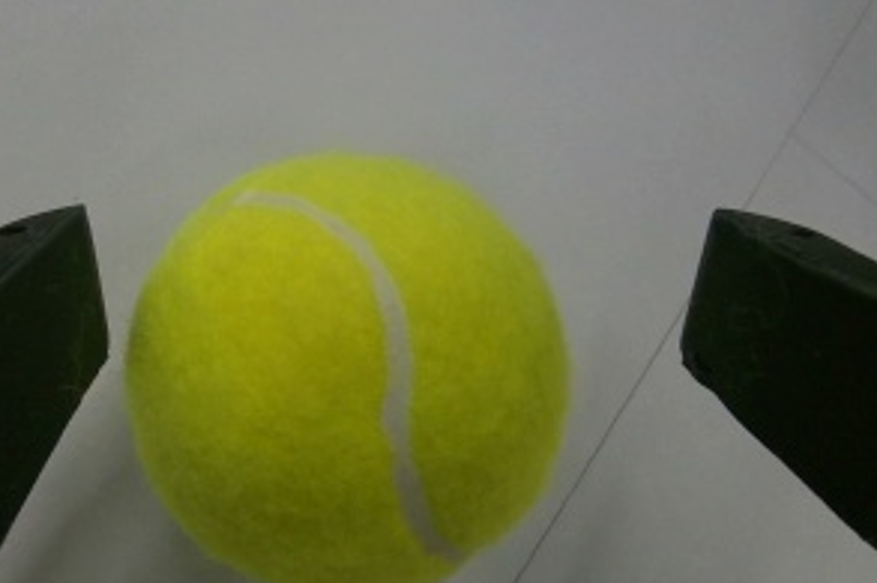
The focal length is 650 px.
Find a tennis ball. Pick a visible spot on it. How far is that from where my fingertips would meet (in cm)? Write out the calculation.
Where the fingertips would meet: at (381, 264), depth ~ 10.8 cm
Tennis ball: at (351, 366), depth ~ 7.3 cm
Ahead = object depth - fingertip depth = 7.3 - 10.8 = -3.5 cm
Right of the fingertips ~ -0.5 cm
Down from the fingertips ~ 1.3 cm
Total distance = sqrt(ahead**2 + right**2 + down**2) = sqrt((-3.5)**2 + (-0.5)**2 + 1.3**2) = 3.8 cm
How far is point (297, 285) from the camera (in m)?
0.075
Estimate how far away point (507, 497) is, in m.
0.085
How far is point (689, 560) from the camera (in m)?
0.141
